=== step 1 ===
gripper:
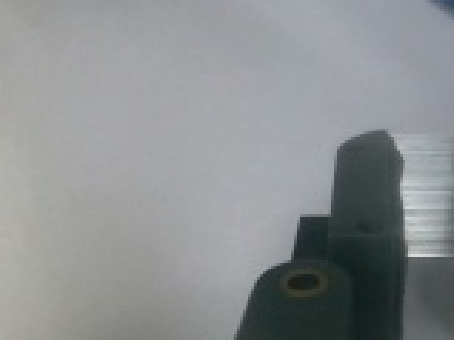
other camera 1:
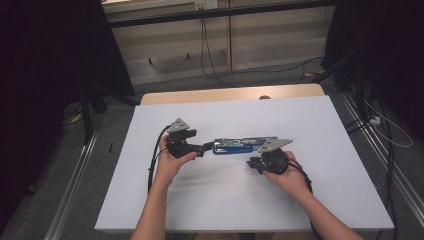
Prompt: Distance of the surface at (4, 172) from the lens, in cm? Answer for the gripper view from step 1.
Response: 15.2 cm

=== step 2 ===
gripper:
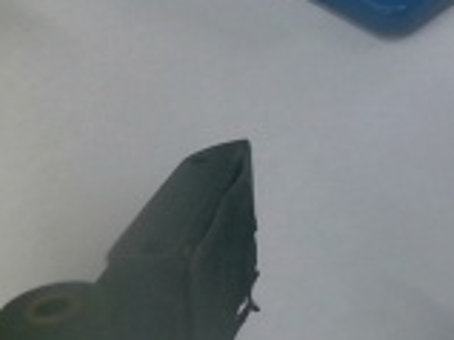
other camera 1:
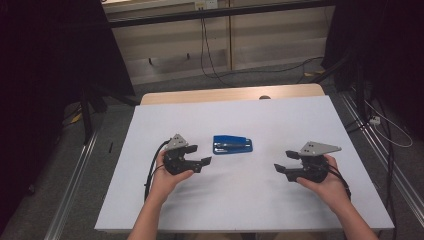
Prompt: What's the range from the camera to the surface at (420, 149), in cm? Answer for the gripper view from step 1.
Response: 9.0 cm

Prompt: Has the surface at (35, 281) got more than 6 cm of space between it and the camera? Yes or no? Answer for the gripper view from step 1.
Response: Yes

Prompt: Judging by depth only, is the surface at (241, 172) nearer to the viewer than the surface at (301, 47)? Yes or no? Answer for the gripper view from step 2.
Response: Yes

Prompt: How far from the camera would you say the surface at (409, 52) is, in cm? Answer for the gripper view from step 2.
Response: 19.6 cm

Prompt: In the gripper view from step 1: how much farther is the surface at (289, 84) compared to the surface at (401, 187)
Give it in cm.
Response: 5.8 cm

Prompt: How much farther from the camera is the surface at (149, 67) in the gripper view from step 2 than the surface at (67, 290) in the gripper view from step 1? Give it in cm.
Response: 8.4 cm

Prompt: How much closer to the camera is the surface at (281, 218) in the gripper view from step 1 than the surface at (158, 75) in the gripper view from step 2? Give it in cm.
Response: 8.5 cm

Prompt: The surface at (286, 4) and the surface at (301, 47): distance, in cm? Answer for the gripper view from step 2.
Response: 2.5 cm

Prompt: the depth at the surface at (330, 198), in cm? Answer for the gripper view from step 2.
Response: 16.8 cm

